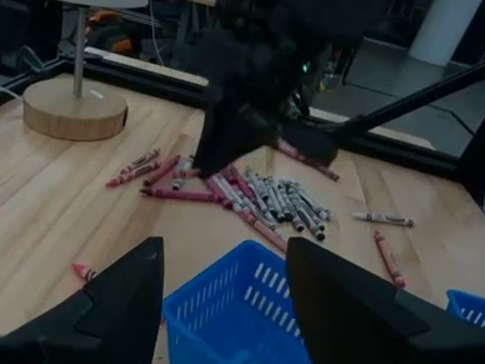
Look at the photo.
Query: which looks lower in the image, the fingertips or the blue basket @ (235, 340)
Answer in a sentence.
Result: In the image, the blue basket @ (235, 340) appears lower than the fingertips.
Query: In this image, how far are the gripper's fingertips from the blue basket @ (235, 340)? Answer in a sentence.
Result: The gap from the gripper tips to the blue basket @ (235, 340) is around 22.7 cm.
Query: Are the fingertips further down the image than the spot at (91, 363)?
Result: No.
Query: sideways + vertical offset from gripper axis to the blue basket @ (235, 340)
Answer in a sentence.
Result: In the gripper's own frame, pointing the fingers straight at the blue basket @ (235, 340) calls for a shift of 2.1 cm to the right and 16.2 cm down.
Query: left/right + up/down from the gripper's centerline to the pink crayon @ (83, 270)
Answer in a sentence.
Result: The lateral and vertical move bringing the gripper in line with the pink crayon @ (83, 270) is 10.5 cm to the left and 12.6 cm down.
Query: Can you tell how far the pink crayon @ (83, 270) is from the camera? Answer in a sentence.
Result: The depth of the pink crayon @ (83, 270) is 33.9 cm.
